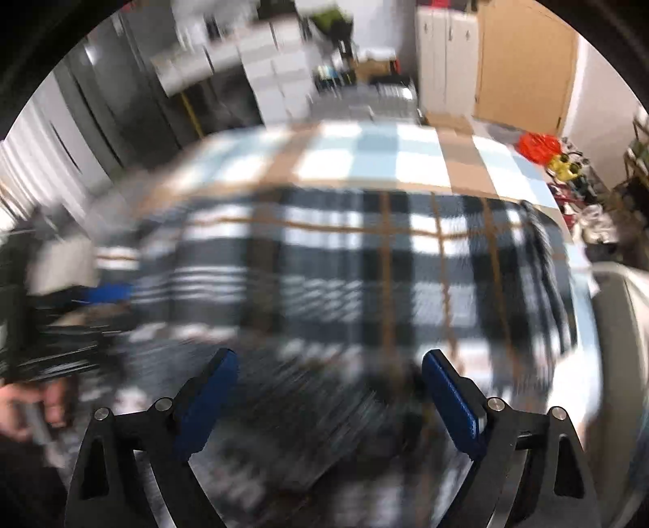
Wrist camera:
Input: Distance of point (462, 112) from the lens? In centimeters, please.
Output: about 90.5cm
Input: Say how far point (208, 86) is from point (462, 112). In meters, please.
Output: about 1.710m
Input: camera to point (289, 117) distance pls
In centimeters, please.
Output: about 117.2cm
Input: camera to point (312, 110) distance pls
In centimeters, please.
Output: about 91.9cm
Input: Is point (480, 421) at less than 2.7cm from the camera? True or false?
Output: false
